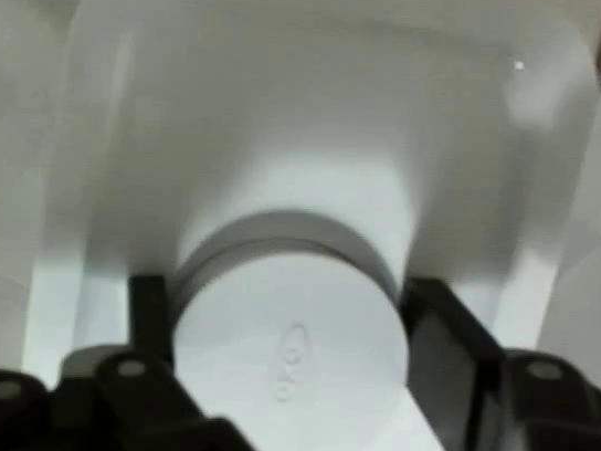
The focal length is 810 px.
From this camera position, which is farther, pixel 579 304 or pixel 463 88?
pixel 579 304

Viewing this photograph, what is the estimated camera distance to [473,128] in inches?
7.35

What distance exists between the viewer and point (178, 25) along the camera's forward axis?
6.43 inches

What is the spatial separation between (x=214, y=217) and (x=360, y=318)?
1.47 inches

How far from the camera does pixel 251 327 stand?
0.547 feet

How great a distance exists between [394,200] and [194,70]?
0.05 meters

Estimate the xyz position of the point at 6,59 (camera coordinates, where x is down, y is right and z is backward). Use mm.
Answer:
(-70, -123, -325)

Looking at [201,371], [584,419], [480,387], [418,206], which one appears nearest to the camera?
[584,419]

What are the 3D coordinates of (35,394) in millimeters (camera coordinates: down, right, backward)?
(24, -38, -111)

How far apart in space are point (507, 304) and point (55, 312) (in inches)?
4.03

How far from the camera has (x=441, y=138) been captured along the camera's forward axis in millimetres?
185

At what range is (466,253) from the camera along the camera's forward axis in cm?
19.4

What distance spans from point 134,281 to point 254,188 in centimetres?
3.7

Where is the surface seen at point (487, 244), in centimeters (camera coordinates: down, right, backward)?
(0.4, 4.1, -19.4)

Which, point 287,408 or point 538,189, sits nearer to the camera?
point 287,408

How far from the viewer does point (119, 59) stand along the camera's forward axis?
0.531 feet

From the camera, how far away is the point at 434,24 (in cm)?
17.6

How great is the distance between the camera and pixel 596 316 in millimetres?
380

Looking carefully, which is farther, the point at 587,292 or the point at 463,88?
the point at 587,292

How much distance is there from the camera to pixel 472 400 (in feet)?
0.46

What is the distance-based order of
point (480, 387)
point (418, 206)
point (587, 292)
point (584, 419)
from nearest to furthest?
1. point (584, 419)
2. point (480, 387)
3. point (418, 206)
4. point (587, 292)

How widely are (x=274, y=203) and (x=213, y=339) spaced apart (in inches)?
1.31

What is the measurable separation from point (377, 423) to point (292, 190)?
53 millimetres
